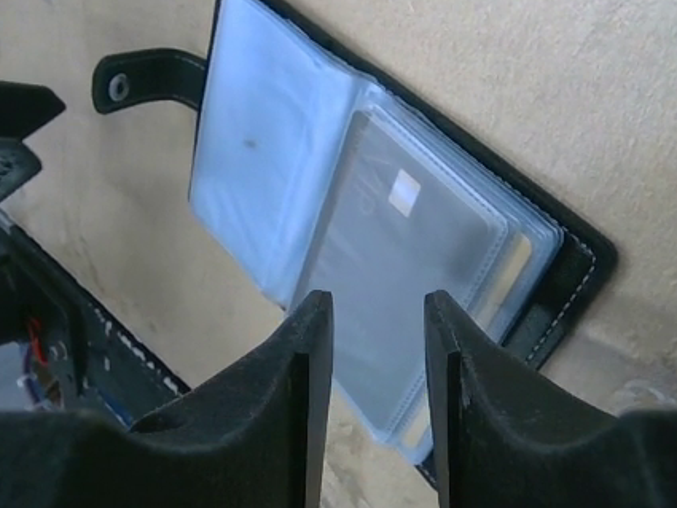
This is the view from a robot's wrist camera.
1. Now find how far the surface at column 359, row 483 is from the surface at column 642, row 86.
Estimated: 17.6 cm.
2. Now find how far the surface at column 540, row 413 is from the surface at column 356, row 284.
Estimated: 11.5 cm.
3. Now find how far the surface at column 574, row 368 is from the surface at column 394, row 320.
Estimated: 5.1 cm.
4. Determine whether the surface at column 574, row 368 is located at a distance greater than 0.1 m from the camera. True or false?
true
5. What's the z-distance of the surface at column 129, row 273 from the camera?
35.4 cm from the camera.
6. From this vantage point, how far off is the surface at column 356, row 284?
Looks like 18.8 cm.
